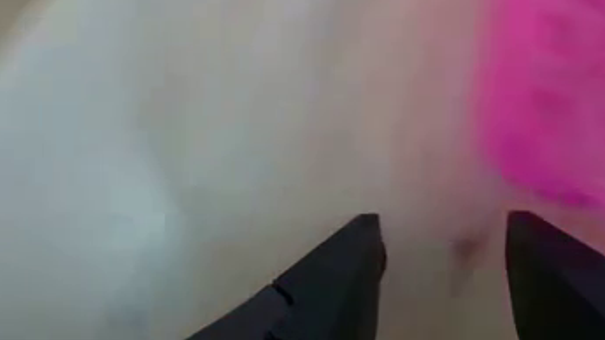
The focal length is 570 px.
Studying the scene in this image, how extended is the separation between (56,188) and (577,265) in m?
0.088

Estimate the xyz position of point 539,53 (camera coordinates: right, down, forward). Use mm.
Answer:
(48, -24, 108)

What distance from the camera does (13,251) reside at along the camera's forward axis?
0.346 ft

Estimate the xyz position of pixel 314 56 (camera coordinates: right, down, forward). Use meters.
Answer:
(0.003, -0.022, 0.113)

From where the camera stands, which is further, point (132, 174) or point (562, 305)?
point (132, 174)

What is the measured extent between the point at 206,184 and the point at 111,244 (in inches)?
0.74

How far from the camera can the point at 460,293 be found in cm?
10.6

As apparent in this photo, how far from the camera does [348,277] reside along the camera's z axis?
78mm

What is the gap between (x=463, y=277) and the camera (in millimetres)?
107

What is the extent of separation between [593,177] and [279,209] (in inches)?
2.40

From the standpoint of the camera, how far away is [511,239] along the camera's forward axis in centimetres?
9.8

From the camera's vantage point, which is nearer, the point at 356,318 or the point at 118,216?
the point at 356,318

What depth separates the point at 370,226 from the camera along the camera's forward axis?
0.100 meters

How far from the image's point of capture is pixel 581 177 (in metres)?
0.104

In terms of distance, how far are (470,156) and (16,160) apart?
0.083 metres

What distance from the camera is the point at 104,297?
0.105m

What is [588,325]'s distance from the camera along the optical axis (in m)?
0.068

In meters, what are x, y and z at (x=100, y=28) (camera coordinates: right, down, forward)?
(-0.037, -0.027, 0.112)

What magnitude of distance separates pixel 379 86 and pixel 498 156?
2.8 centimetres

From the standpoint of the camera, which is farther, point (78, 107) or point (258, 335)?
point (78, 107)

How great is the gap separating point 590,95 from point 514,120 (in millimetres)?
16
